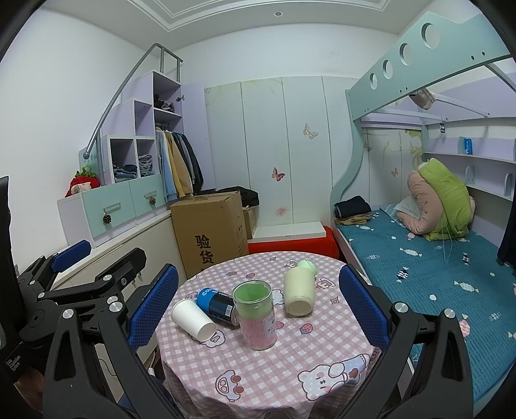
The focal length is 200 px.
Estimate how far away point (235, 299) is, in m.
0.301
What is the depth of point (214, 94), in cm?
173.1
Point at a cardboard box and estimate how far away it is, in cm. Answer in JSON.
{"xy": [250, 213], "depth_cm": 173.0}
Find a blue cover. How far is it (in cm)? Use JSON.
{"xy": [412, 277], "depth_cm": 76.0}
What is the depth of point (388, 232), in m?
1.305
